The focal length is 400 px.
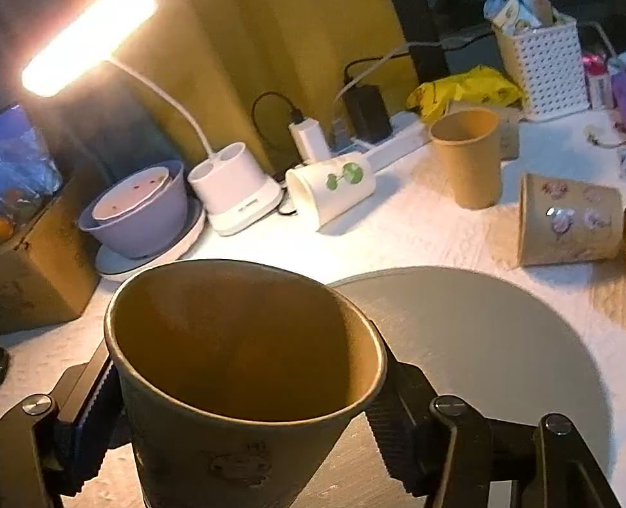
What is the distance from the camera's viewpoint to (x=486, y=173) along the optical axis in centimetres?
34.0

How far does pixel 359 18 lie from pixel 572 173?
1.005 ft

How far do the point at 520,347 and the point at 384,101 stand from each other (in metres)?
0.38

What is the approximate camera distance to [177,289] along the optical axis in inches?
4.54

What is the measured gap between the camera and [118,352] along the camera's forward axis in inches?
2.96

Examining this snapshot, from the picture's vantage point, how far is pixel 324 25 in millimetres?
426

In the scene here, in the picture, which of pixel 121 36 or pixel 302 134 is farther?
pixel 302 134

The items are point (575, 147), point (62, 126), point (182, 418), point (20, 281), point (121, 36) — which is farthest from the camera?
point (62, 126)

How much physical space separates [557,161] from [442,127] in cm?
14.4

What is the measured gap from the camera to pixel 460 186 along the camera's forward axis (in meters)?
0.36

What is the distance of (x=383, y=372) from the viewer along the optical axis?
0.302ft

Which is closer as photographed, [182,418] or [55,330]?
[182,418]

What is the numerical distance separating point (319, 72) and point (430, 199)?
213mm

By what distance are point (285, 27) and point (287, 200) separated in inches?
8.81

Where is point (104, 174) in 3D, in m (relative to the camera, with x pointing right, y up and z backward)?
(-0.343, 0.130, -0.584)

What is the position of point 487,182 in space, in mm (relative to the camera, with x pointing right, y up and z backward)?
(167, 63, -346)

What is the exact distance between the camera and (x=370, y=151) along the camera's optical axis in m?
0.49

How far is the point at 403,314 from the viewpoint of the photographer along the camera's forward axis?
0.31 m

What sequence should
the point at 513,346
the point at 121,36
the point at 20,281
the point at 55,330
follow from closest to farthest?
the point at 513,346 → the point at 121,36 → the point at 20,281 → the point at 55,330

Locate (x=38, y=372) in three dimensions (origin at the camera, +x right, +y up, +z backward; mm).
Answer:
(-328, -156, -388)

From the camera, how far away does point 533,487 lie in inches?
2.58

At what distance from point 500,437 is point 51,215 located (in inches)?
21.26

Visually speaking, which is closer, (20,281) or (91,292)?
(20,281)
